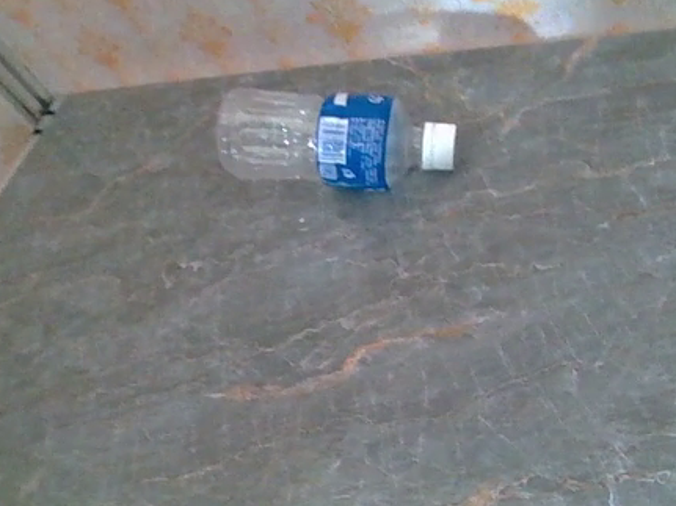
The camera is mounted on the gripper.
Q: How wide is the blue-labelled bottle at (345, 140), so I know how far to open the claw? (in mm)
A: 60 millimeters
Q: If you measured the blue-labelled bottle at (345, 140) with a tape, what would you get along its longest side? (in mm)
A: 159 millimeters
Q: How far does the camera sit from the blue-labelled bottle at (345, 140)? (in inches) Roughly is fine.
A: 15 inches
